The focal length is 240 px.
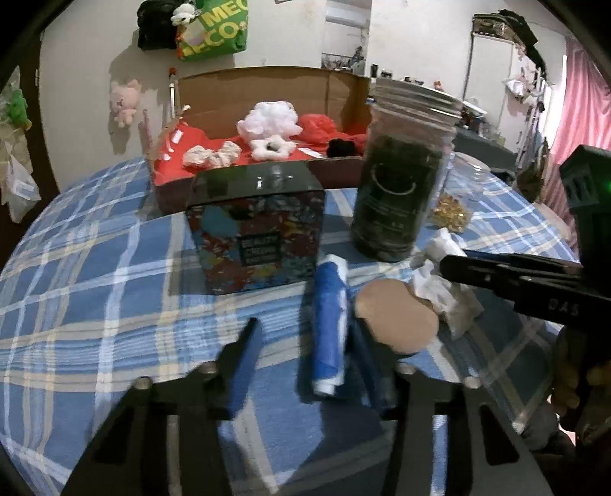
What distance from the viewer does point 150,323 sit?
116mm

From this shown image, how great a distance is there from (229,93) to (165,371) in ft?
1.39

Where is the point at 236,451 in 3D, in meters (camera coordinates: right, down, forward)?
(-0.031, 0.083, 0.076)

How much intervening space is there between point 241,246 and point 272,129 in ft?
0.85

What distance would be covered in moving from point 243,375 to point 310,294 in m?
0.07

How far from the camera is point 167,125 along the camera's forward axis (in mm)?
224

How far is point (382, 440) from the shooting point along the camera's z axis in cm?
8.3

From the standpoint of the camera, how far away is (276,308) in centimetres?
13.3

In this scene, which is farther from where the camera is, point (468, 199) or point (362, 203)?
point (468, 199)

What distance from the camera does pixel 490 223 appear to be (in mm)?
234

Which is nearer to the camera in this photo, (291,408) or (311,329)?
(291,408)

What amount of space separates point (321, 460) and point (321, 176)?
0.22m

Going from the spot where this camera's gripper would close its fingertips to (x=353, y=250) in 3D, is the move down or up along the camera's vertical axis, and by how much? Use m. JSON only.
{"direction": "up", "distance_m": 0.046}

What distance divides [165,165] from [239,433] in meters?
0.26

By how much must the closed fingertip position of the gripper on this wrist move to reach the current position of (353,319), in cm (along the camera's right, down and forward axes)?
(2.5, -0.6, -1.2)

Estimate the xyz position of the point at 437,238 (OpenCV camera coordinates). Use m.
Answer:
(0.095, -0.019, 0.150)

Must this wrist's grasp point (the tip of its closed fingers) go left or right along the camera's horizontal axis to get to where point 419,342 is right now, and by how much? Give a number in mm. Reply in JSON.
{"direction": "right", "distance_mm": 62}

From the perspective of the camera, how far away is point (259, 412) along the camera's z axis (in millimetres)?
91

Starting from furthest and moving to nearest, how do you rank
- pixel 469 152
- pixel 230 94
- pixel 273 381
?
pixel 469 152 → pixel 230 94 → pixel 273 381

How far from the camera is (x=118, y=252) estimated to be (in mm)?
154

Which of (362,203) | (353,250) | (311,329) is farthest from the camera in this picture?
(353,250)

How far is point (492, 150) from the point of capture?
0.91 m

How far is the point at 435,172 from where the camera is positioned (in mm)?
120

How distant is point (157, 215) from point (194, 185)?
0.12 m

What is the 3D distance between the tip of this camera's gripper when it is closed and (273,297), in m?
0.03

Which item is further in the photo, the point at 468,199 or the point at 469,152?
the point at 469,152

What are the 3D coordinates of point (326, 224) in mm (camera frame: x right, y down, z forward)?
(17, -34, 196)
